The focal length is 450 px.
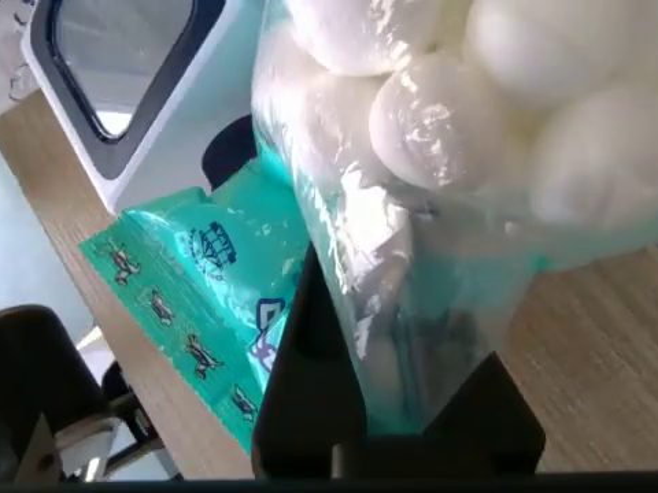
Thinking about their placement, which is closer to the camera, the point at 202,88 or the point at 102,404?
the point at 202,88

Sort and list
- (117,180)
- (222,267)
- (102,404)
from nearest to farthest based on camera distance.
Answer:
(222,267) < (117,180) < (102,404)

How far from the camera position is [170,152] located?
170mm

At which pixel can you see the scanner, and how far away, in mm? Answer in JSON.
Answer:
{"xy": [122, 69], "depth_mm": 162}

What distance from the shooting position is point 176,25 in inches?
5.97

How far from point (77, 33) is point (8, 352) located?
38.4 centimetres

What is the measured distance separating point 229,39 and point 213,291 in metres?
0.08

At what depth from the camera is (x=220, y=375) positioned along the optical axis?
0.410 ft

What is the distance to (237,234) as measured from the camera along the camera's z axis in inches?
4.83

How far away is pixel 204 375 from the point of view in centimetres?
12.5

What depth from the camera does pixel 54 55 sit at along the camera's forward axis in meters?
0.17

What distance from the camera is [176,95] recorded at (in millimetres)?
153

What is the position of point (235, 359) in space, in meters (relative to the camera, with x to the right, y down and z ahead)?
(-0.026, 0.032, 0.125)

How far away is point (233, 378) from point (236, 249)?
3.6cm

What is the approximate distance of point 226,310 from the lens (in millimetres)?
123

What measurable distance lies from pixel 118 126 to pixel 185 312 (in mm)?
83

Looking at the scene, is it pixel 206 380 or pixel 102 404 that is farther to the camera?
pixel 102 404

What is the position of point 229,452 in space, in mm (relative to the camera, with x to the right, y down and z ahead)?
(-47, 97, 208)
